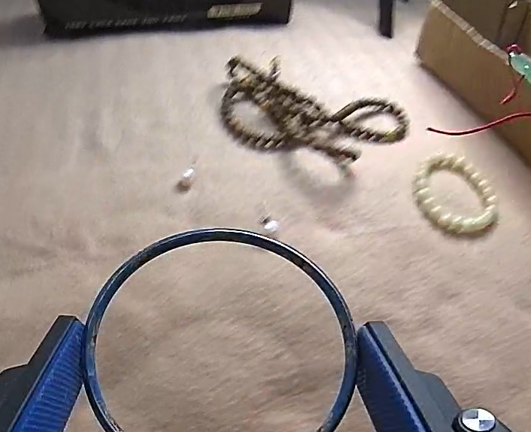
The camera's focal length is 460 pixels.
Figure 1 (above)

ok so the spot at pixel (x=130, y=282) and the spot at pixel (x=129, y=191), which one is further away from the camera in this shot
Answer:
The spot at pixel (x=129, y=191)
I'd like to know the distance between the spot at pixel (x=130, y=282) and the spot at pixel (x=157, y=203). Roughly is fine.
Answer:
5 cm
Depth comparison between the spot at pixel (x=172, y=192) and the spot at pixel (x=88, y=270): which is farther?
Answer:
The spot at pixel (x=172, y=192)
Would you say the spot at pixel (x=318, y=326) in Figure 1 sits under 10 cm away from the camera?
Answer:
No
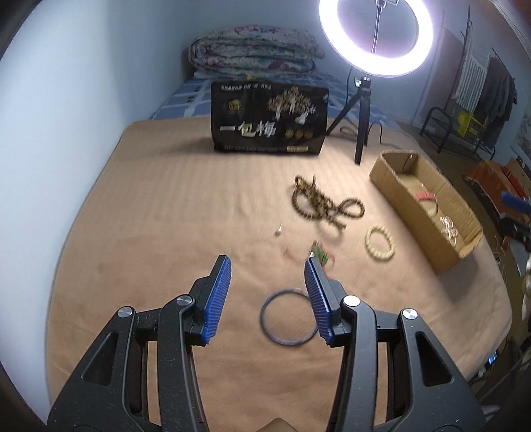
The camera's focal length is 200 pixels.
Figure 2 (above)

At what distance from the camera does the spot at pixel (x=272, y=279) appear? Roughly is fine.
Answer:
25 cm
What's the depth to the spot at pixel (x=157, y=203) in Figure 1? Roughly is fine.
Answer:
25 cm
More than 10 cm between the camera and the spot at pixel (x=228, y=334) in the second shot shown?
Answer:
Yes
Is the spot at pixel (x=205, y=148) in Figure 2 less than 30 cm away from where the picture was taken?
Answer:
No
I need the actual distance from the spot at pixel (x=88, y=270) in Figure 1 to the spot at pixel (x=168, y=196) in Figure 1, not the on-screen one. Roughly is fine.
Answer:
6 cm
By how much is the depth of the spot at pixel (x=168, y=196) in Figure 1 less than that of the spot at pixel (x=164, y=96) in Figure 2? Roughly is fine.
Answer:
44 cm
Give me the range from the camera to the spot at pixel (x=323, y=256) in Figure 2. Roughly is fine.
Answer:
27 cm
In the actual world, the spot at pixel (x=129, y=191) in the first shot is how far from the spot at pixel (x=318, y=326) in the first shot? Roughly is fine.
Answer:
13 cm
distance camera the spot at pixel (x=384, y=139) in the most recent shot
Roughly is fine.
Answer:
55 cm
